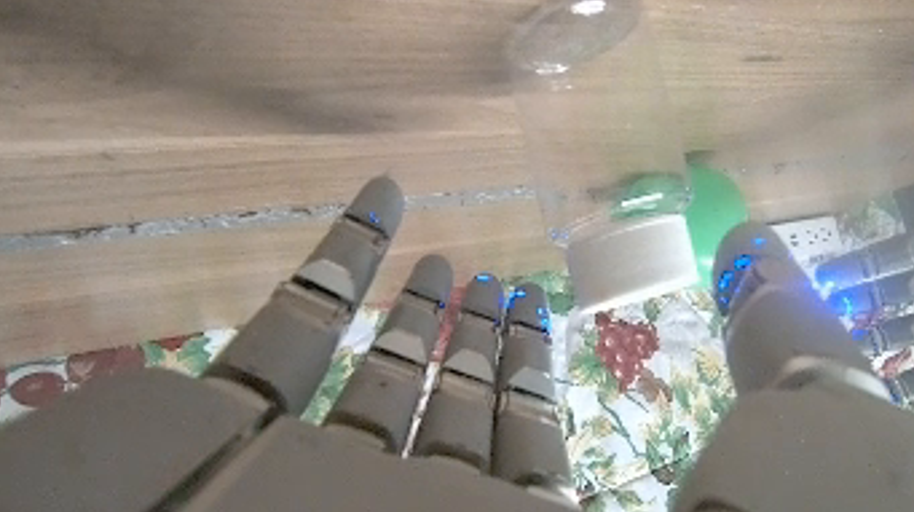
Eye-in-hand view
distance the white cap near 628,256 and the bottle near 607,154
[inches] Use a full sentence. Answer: The straight-line distance between the white cap near 628,256 and the bottle near 607,154 is 1.1 in.
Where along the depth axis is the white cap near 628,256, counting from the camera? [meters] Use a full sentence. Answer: In camera coordinates, the white cap near 628,256 has a depth of 0.162 m.
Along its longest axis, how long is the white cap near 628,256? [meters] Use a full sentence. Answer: Measured end to end, the white cap near 628,256 is approximately 0.033 m.
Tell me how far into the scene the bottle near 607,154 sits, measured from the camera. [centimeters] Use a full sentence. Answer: From the viewpoint of this photo, the bottle near 607,154 is 16.5 cm away.
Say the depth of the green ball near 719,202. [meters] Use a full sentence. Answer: Seen from the camera, the green ball near 719,202 lies at a depth of 0.335 m.
